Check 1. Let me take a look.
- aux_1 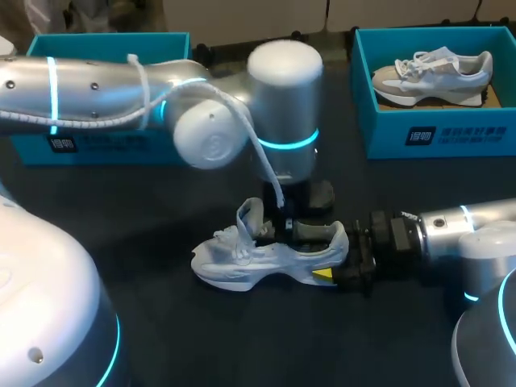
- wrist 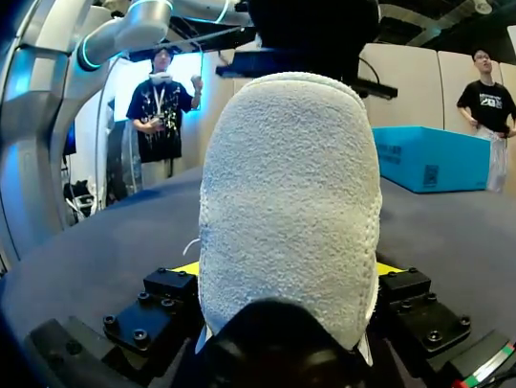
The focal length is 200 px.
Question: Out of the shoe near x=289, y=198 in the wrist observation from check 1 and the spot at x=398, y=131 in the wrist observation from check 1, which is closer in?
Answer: the shoe near x=289, y=198 in the wrist observation from check 1

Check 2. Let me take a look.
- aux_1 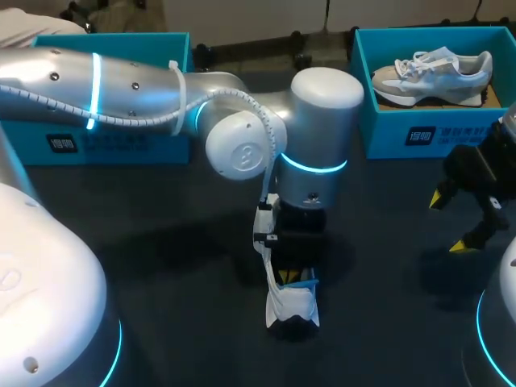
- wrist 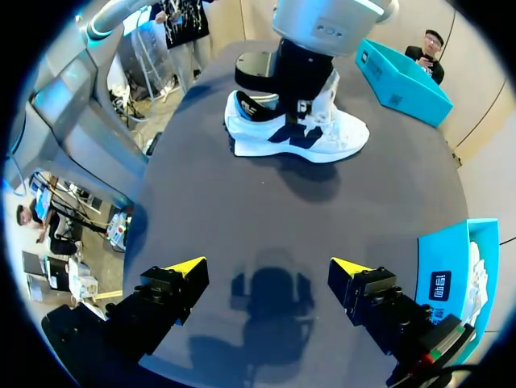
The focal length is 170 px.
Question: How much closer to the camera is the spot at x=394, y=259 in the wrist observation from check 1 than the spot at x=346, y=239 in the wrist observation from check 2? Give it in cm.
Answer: 12.0 cm

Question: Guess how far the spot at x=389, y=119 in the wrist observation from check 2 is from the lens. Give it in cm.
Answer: ~36.8 cm

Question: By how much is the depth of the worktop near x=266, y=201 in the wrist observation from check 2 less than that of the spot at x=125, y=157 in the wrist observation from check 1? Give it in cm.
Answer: 173.4 cm

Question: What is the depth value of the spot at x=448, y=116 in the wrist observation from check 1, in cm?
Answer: ~115.7 cm

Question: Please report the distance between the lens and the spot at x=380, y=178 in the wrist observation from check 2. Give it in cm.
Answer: ~30.4 cm

